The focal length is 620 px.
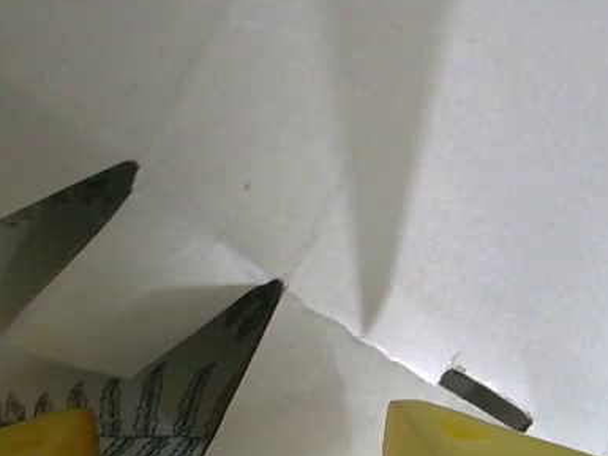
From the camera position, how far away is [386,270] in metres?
0.136

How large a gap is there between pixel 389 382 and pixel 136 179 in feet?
0.246

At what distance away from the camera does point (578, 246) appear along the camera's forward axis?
17.2cm

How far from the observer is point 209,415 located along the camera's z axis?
0.116 meters

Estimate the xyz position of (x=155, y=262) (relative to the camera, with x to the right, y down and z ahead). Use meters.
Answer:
(-0.026, 0.006, 0.105)

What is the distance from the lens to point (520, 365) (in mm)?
166

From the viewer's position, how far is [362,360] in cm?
13.7

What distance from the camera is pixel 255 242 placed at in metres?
0.117

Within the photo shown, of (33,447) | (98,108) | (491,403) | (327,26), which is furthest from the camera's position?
(491,403)

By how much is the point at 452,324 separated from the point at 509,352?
0.076 ft

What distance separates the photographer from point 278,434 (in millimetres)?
127

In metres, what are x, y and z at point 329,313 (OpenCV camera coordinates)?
(0.005, 0.018, 0.130)

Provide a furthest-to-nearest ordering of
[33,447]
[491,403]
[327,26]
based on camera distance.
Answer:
[491,403] → [327,26] → [33,447]

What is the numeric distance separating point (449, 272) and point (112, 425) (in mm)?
82

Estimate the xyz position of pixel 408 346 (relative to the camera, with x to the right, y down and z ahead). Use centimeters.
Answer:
(2.3, 2.7, 14.3)

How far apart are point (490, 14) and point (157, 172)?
0.276 ft

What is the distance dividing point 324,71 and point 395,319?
5.7 cm

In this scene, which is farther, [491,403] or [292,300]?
[491,403]

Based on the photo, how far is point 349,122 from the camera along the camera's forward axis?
0.124 meters

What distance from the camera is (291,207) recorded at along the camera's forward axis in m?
0.120

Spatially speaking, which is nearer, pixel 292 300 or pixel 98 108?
pixel 98 108

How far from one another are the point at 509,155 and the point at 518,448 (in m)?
0.088
